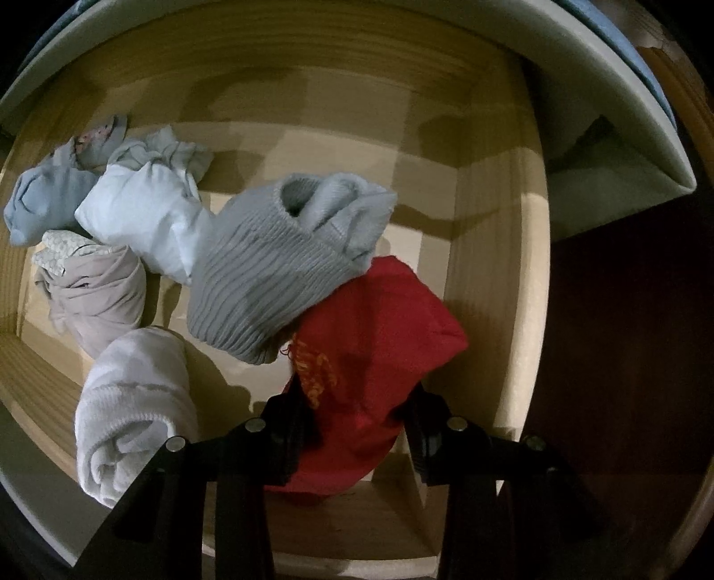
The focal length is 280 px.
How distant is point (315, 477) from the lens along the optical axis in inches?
3.79

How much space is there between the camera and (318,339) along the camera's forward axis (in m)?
0.093

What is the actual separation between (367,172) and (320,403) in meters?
0.153

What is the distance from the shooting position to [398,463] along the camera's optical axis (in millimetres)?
167

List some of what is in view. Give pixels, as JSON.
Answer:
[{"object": "drawer", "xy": [491, 277]}]

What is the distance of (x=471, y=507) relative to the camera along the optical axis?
1.85 inches

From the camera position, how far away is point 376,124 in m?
0.181

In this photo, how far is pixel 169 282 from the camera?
0.159 m

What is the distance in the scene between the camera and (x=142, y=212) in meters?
0.118

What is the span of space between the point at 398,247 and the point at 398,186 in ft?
0.148

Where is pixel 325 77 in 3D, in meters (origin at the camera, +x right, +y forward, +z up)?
(-0.024, 0.179, 0.197)

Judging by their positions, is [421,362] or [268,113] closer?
[421,362]

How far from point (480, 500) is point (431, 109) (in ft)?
0.847

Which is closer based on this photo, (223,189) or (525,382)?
(525,382)

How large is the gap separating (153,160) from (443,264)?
0.669 feet

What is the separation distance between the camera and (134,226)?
4.72 inches

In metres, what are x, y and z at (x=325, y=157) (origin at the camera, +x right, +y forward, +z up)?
(-0.020, 0.174, 0.104)

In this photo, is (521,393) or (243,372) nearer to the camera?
(521,393)
